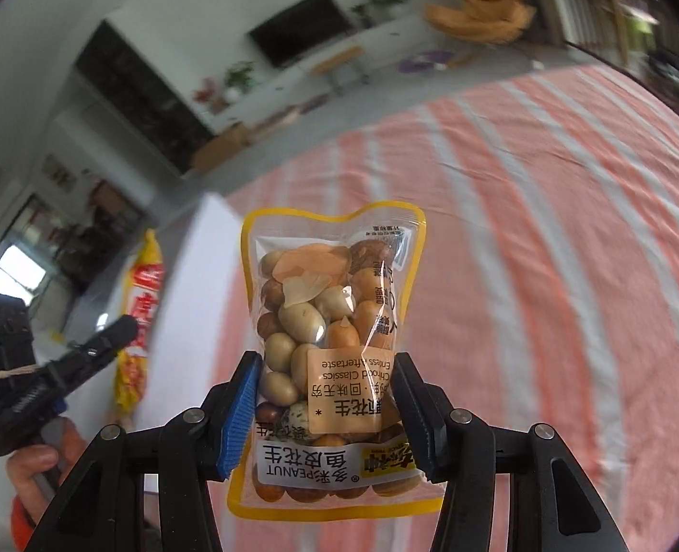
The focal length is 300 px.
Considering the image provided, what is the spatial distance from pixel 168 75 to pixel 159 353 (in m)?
3.290

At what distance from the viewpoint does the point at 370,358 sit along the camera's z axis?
10.4 cm

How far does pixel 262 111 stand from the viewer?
2.576m

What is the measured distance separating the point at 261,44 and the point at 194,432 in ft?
10.210

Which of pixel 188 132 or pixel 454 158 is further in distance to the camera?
pixel 188 132

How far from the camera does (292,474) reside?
92 mm

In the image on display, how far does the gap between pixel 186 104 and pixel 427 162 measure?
3.187 m

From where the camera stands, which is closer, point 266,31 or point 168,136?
point 266,31

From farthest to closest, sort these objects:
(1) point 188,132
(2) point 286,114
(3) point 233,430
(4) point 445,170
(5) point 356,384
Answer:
(1) point 188,132 > (2) point 286,114 > (4) point 445,170 > (5) point 356,384 > (3) point 233,430

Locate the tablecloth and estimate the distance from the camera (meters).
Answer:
[544, 252], 0.247 meters

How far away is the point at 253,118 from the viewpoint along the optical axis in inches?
103.55

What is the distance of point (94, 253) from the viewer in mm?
3397

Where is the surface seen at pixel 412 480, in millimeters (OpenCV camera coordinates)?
(29, 77, 90)

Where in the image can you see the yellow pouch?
(145,324)

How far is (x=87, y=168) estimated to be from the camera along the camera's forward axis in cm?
300.5

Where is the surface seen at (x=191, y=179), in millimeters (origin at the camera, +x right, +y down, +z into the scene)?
(-1743, -1165, 3064)

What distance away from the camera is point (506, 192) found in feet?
1.006

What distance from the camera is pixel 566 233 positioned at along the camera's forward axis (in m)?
0.241

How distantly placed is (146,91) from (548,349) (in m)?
3.691
